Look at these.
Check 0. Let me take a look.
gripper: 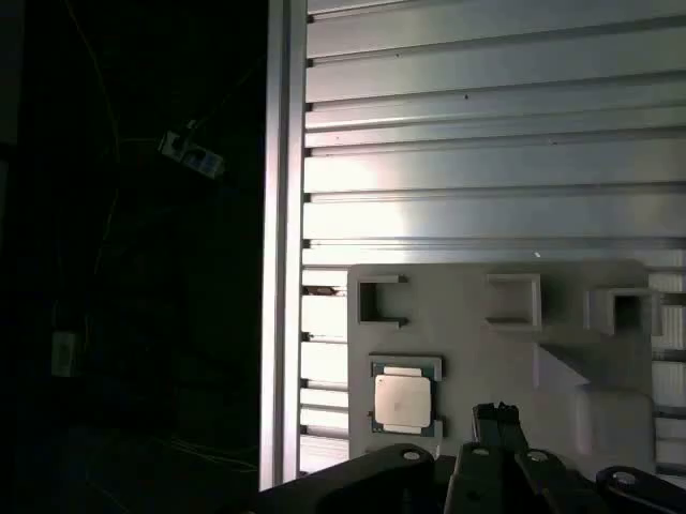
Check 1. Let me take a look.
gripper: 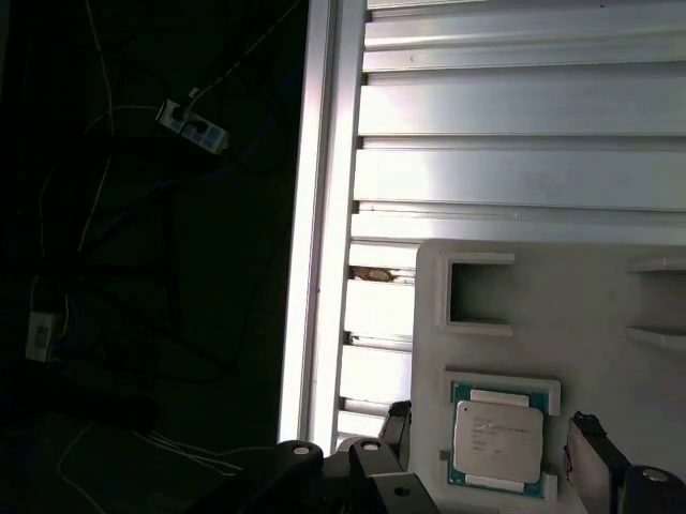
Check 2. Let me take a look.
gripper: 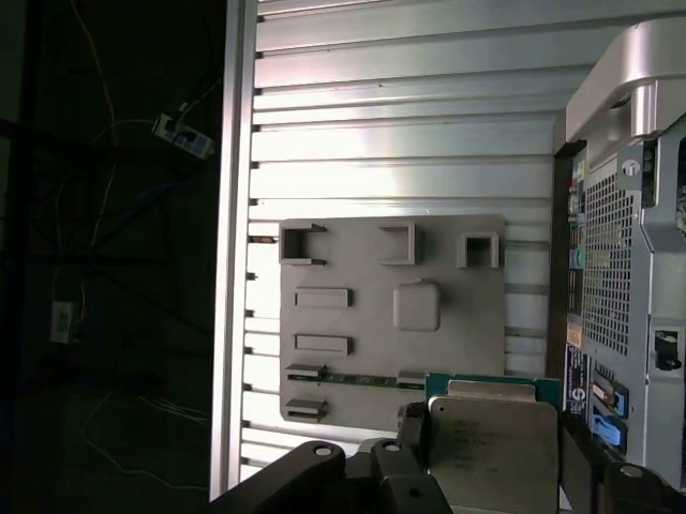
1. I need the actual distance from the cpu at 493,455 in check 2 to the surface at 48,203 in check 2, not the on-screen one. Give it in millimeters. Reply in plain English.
That's roughly 1697 millimeters.
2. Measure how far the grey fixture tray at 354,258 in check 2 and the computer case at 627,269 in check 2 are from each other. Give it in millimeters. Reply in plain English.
Close to 229 millimeters.
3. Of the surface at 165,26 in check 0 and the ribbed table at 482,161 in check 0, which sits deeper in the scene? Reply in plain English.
The more distant is the surface at 165,26 in check 0.
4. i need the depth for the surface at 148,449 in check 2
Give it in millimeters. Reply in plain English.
1313 millimeters from the camera.
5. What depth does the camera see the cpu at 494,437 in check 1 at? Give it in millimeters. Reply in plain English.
The cpu at 494,437 in check 1 sits about 219 millimeters away.
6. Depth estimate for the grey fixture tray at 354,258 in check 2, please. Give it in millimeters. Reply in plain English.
411 millimeters from the camera.
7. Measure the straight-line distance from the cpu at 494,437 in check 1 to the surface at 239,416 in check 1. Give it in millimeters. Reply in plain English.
Estimated: 935 millimeters.
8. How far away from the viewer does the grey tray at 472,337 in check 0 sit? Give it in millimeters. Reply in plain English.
Its depth is about 316 millimeters.
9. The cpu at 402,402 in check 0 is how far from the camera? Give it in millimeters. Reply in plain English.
Around 320 millimeters.
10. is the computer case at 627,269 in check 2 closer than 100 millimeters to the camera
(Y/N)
N
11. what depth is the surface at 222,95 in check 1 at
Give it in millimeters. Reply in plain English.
1093 millimeters from the camera.
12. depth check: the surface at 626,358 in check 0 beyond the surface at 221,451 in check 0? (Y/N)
N
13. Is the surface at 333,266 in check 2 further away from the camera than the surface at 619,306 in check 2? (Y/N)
Y
